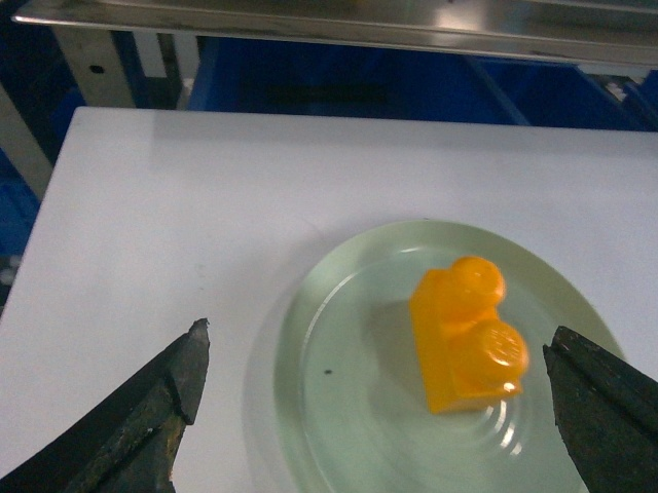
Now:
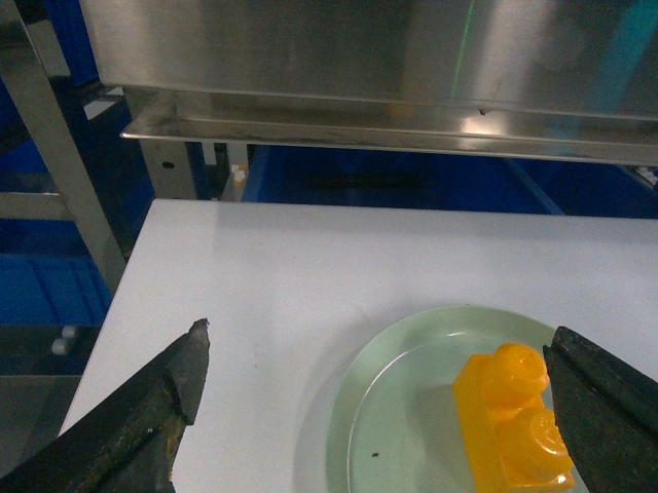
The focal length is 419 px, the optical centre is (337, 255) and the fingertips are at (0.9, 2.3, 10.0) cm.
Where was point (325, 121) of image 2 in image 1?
[274, 10]
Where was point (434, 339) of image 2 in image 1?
[390, 255]
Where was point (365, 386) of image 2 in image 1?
[318, 304]
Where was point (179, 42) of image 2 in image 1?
out of view
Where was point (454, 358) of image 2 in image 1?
[411, 274]
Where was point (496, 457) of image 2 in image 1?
[447, 369]
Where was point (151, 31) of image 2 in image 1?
out of view
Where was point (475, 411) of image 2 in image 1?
[429, 326]
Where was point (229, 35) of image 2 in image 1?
out of view
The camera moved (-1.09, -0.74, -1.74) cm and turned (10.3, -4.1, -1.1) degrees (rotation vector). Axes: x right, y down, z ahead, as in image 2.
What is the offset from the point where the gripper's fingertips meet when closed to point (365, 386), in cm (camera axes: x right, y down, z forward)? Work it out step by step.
Match in image 1: (318, 304)
Lens distortion: small
Without the rotation = (318, 304) rotated by (-10.3, 4.1, 1.1) degrees = (346, 383)
Shift in x = 346 − 365 = -19 px
Pixels from centre = 346 − 337 = 9 px
Depth = (focal length × move right − pixels from centre × move ahead) ÷ shift = (419 × (-1.09) − 9 × (-1.74)) ÷ (-19) = (-456.71 − (-15.66)) ÷ (-19) = -441.05 ÷ (-19) = 23.2 cm
Right of the camera = (x − centre x) × depth ÷ focal length = (365 − 337) × 23.2 ÷ 419 = 1.6 cm
Down from the camera = (y − centre y) × depth ÷ focal length = (386 − 255) × 23.2 ÷ 419 = 7.3 cm
Offset = (right, down, depth) − fingertips = (1.6, 7.3, 23.2) − (0.9, 2.3, 10.0) = (0.7, 5.0, 13.2) cm
Between the fingers? no
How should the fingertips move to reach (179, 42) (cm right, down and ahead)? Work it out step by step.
Match in image 1: out of view, so can't triangulate
Depth by eye ≈ 21.9 cm
Right of the camera = (x − centre x) × depth ÷ focal length = (179 − 337) × 21.9 ÷ 419 = -8.3 cm
Down from the camera = (y − centre y) × depth ÷ focal length = (42 − 255) × 21.9 ÷ 419 = -11.1 cm
Offset = (right, down, depth) − fingertips = (-8.3, -11.1, 21.9) − (0.9, 2.3, 10.0) = (-9.2, -13.4, 11.9) cm
Between the fingers? no
